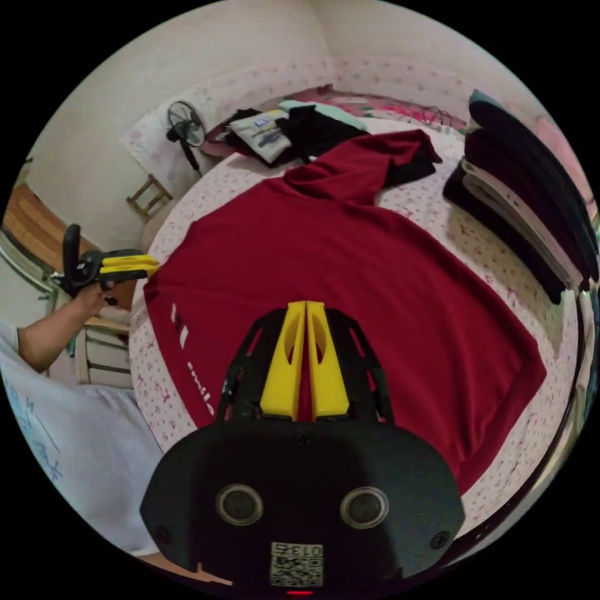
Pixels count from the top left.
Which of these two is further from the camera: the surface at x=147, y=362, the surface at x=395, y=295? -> surface at x=147, y=362
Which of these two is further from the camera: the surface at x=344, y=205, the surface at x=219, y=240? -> surface at x=219, y=240
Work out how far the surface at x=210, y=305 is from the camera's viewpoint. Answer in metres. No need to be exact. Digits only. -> 0.26
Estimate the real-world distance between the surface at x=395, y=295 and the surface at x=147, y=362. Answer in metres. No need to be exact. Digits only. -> 0.45
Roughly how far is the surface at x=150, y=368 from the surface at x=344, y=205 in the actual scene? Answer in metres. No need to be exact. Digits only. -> 0.47
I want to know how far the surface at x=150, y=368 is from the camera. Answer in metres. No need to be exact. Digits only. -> 0.26
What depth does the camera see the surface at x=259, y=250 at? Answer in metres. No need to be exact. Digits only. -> 0.27
